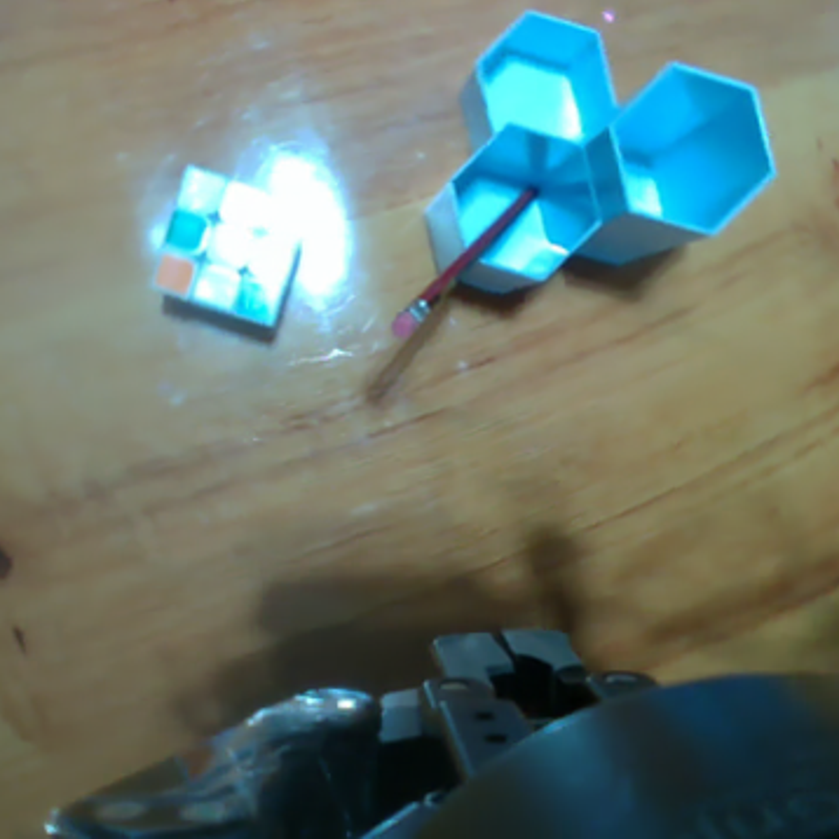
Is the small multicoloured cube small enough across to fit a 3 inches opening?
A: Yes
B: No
A: Yes
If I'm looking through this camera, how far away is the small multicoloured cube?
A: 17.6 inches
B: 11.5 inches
A: 17.6 inches
